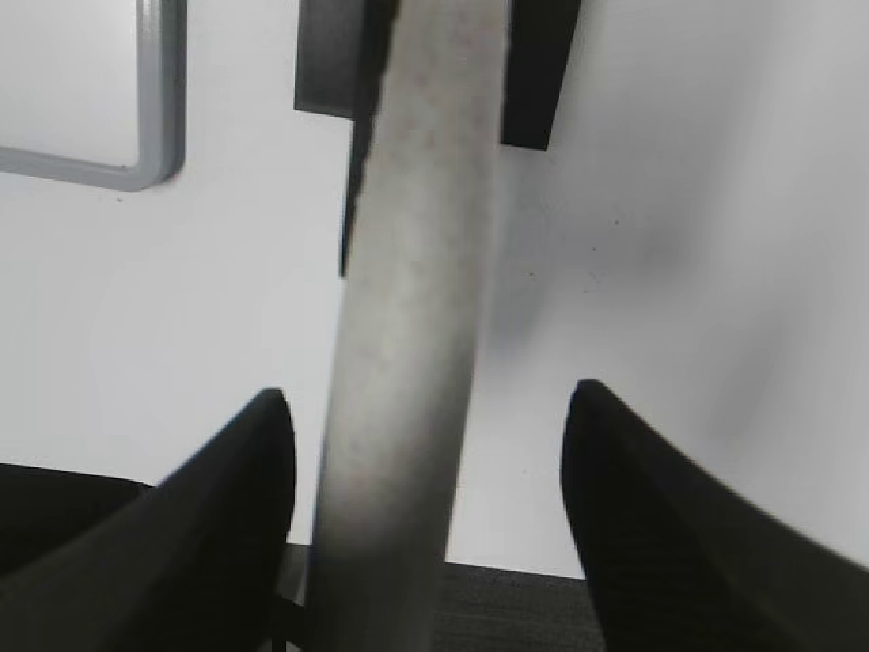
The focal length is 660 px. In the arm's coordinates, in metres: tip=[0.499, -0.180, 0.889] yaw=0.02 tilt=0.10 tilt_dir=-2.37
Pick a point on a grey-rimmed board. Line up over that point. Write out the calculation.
Grey-rimmed board: pixel (167, 132)
Where the gripper would land: (430, 440)
Gap right in the image: about -0.084 m
Gap up in the image: about 0.028 m
Image right, in the arm's axes = (cos(yaw), sin(yaw)) = (cos(0.02), sin(0.02)) = (1.000, 0.020)
Image up, in the arm's axes = (-sin(yaw), cos(yaw)) = (-0.020, 1.000)
Move = gap right * image right + gap up * image up = -0.084 * (1.000, 0.020) + 0.028 * (-0.020, 1.000) = (-0.085, 0.026) m
Target = tip + move = (0.499, -0.180) + (-0.085, 0.026) = (0.414, -0.154) m
Distance to move = sqrt((-0.085)^2 + 0.026^2) = 0.089 m
Already lined up (within 0.02 m)? 0.089 >= 0.02, so no
